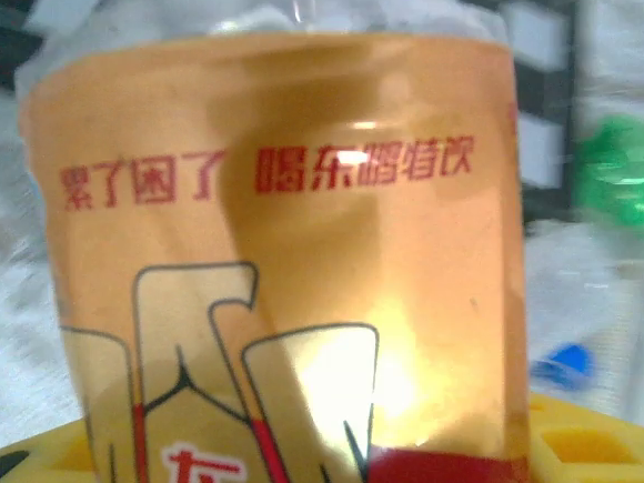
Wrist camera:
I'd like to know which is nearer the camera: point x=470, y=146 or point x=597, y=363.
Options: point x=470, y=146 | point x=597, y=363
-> point x=470, y=146
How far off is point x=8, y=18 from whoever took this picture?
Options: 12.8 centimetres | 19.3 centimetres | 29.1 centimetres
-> 19.3 centimetres
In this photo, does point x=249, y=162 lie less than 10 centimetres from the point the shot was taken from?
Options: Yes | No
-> Yes
